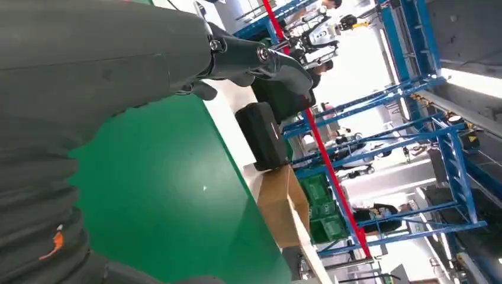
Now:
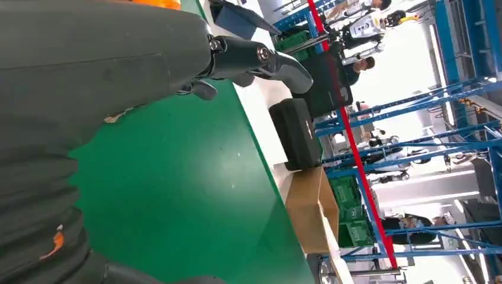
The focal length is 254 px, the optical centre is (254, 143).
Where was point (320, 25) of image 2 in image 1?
[280, 32]
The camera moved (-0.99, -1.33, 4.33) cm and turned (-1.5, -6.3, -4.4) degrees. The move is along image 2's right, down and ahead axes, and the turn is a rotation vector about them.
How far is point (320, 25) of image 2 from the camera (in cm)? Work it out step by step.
Same point in image 1: (280, 32)
Lens distortion: small
With the camera's turn undone = (280, 32) rotated by (1.5, 6.3, 4.4) degrees = (318, 25)
Shift in x = 318 − 320 = -2 px, too small to triangulate
Depth by eye ≈ 217.0 cm
